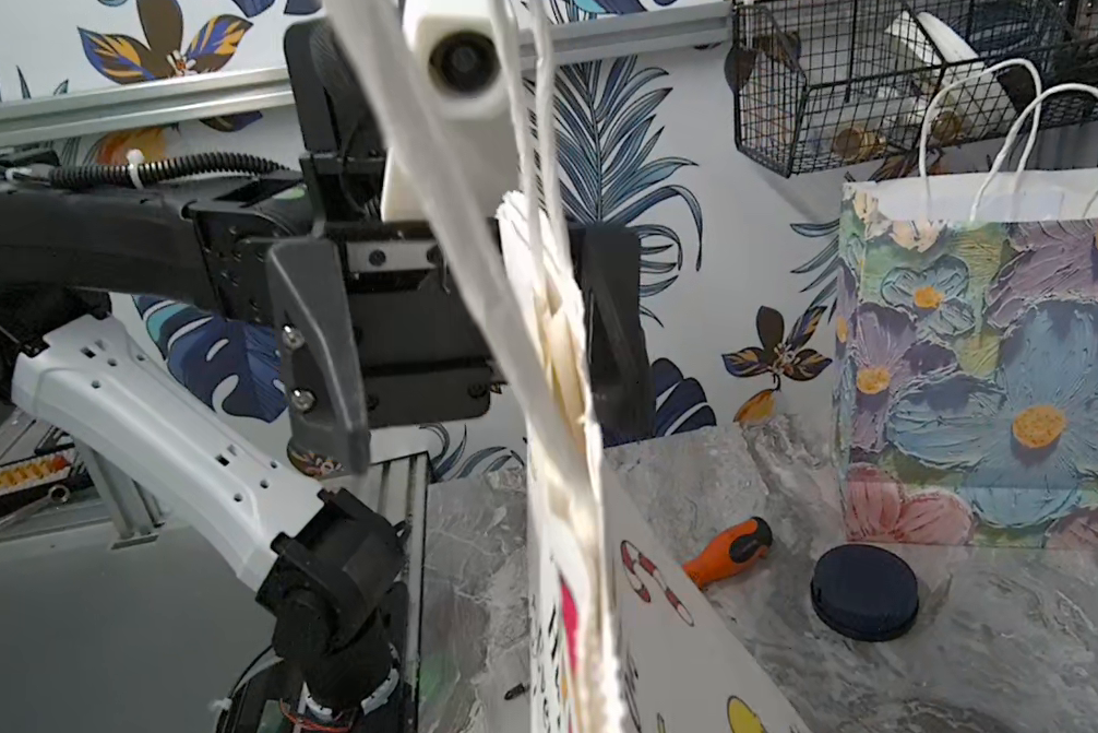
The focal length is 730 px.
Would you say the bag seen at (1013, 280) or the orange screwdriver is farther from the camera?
I'd go with the orange screwdriver.
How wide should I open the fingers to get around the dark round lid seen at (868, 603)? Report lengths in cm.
It's about 8.1 centimeters across.
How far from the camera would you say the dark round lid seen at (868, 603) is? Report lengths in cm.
It's 56.7 centimeters away.
